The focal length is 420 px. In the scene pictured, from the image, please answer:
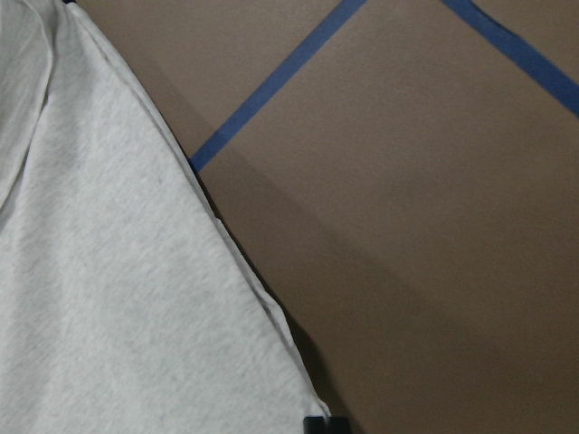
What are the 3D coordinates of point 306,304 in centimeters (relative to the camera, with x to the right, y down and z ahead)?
(0.7, 4.2, 19.7)

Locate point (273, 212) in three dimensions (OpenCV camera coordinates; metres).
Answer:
(-0.008, -0.002, 0.207)

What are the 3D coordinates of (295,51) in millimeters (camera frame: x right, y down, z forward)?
(2, -83, 211)

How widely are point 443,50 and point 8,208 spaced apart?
273mm

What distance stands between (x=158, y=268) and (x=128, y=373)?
0.06 m

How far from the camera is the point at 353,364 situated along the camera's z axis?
18.7 centimetres

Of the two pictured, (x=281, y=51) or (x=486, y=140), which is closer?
(x=486, y=140)

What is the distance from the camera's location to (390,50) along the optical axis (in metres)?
0.20

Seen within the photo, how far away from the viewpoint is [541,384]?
16.2 cm

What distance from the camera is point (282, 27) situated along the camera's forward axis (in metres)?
0.22

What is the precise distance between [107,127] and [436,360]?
210 mm

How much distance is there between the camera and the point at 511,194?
0.567 ft

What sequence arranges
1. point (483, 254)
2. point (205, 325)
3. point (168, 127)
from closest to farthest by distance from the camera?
point (483, 254) → point (205, 325) → point (168, 127)

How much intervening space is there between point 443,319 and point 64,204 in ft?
0.72

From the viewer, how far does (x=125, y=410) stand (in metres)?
0.22

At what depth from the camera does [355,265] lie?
192mm

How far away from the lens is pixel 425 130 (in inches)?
7.36

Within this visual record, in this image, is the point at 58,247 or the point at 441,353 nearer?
the point at 441,353

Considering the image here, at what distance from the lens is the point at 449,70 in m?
0.19

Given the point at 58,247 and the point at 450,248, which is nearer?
the point at 450,248

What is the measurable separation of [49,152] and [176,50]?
10.0cm

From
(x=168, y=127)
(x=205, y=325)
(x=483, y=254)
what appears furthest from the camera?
(x=168, y=127)

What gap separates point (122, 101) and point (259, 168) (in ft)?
0.30
